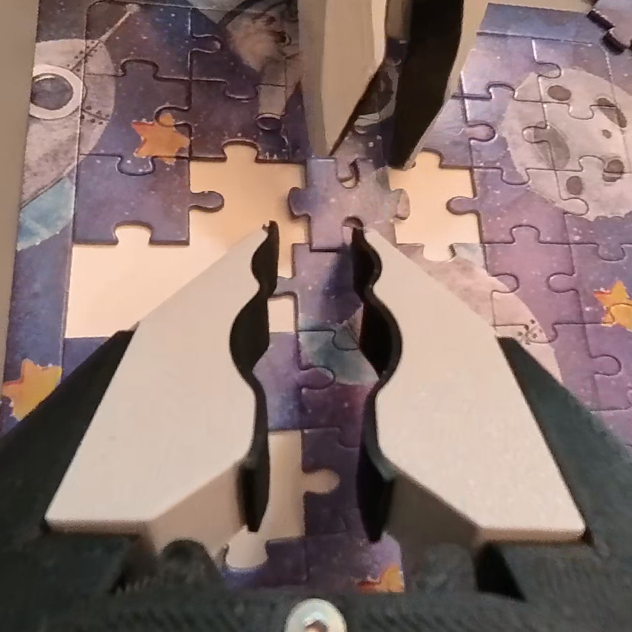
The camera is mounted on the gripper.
distance camera the surface at column 288, row 303
Report lengths in cm. Roughly is fine. Write numbers in words.
Fifteen centimetres
Tell me whether the surface at column 607, row 330 is closer to the camera than the surface at column 36, row 176. (yes/no)
No
How far away does the surface at column 442, row 442 sit from the point where this was shot, in cm? Roughly is fine. Write numbers in words.
Eight centimetres
Is the surface at column 298, row 537 more distant from the camera than 30 centimetres? (yes/no)
No
what is distance of the surface at column 222, row 33 to the camera
Report lengths in cm. Roughly is fine. Write numbers in words.
Sixteen centimetres
Depth reading at the surface at column 217, row 170, in cm? Roughly is fine. Write numbers in words.
Sixteen centimetres
